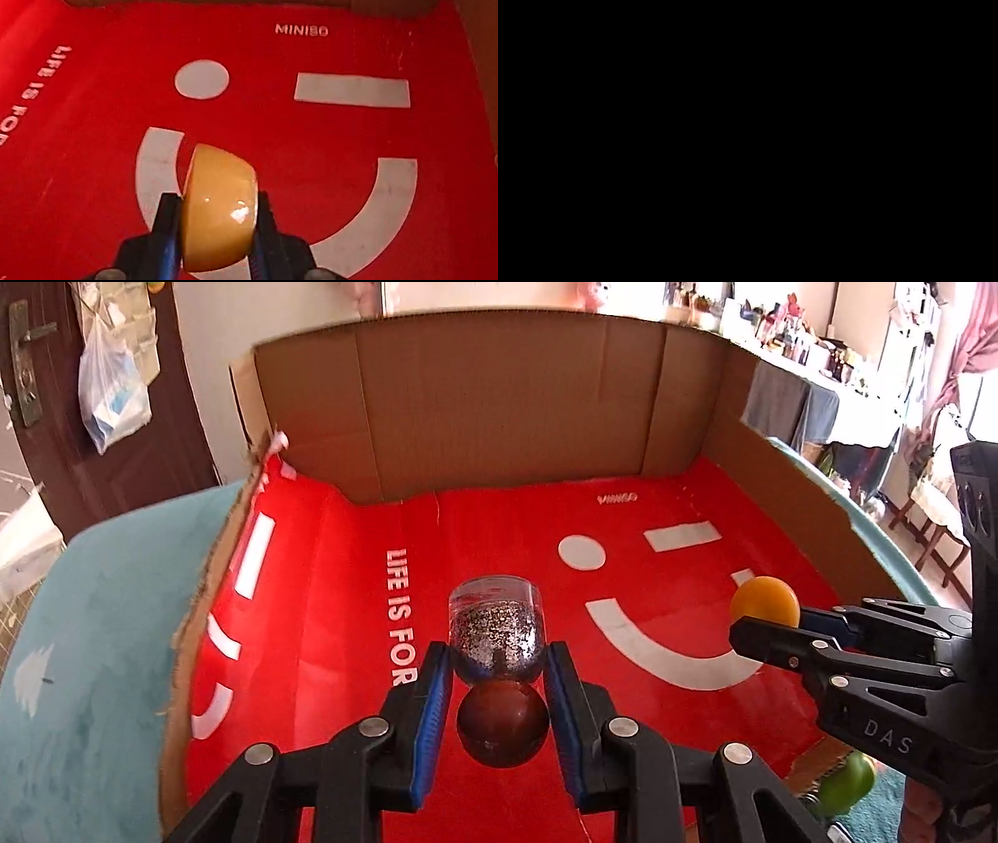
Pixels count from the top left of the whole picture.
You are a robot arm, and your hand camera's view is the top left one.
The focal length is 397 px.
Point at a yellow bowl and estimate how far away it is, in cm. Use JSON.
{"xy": [219, 206], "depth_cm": 9.8}
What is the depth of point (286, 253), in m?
0.087
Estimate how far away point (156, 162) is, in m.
0.197
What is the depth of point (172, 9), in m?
0.295
